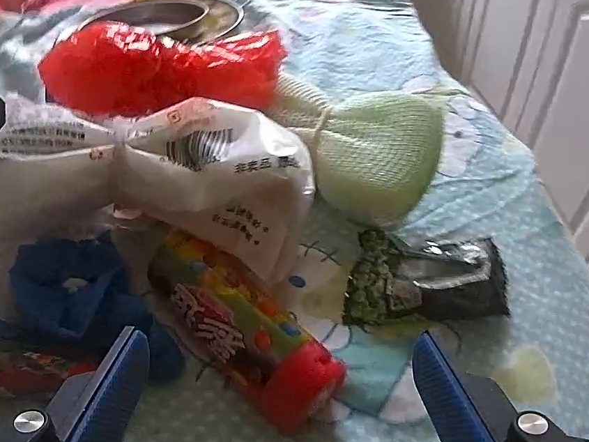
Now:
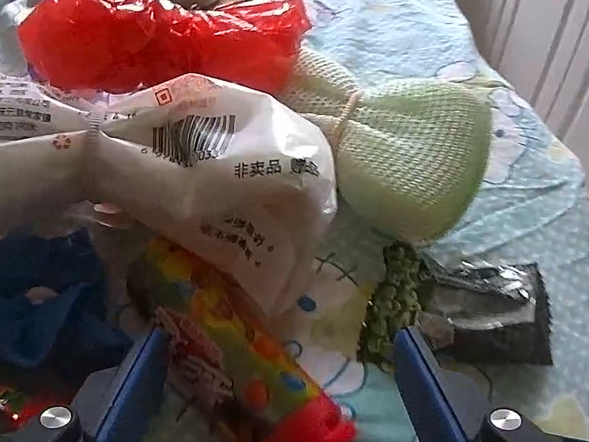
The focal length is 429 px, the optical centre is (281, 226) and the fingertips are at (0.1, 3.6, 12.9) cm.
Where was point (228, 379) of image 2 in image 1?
[239, 333]
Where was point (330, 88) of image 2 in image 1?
[305, 105]
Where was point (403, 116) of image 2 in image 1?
[367, 123]
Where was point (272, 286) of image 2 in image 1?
[269, 258]
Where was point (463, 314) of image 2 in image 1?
[427, 278]
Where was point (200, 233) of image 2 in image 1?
[210, 222]
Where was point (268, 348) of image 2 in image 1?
[269, 309]
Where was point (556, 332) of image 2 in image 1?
[514, 293]
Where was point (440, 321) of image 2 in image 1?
[408, 284]
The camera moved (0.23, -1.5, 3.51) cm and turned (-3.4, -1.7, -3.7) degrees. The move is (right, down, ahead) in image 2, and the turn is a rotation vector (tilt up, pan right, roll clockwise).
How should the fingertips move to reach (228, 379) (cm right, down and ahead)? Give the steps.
Same point in image 1: (239, 333)
Lens distortion: small
Without the rotation = (239, 333) rotated by (3.4, 1.7, 3.7) degrees = (246, 304)
Shift in y = 304 − 379 = -75 px
Pixels from centre = 304 − 226 = 78 px
Depth = (focal length × move down − pixels from centre × move ahead) / shift = (429 × (-1.5) − 78 × 3.51) / (-75) = (-643.5 − 273.78) / (-75) = -917.28 / (-75) = 12.2 cm
Right of the camera ≈ -1.6 cm
Down from the camera ≈ 4.6 cm
Offset = (right, down, depth) − fingertips = (-1.6, 4.6, 12.2) − (0.1, 3.6, 12.9) = (-1.7, 1.0, -0.7) cm
Would closing now pinch that exact spot? yes
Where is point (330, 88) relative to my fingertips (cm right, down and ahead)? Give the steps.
Same point in image 1: (305, 105)
Lens distortion: small
Without the rotation = (305, 105) rotated by (3.4, 1.7, 3.7) degrees = (327, 79)
Shift in y = 79 − 88 = -9 px, too small to triangulate
Depth by eye ≈ 18.7 cm
Right of the camera ≈ 2.2 cm
Down from the camera ≈ -6.3 cm
Offset = (right, down, depth) − fingertips = (2.2, -6.3, 18.7) − (0.1, 3.6, 12.9) = (2.1, -9.9, 5.8) cm
Would closing now pinch that exact spot? no
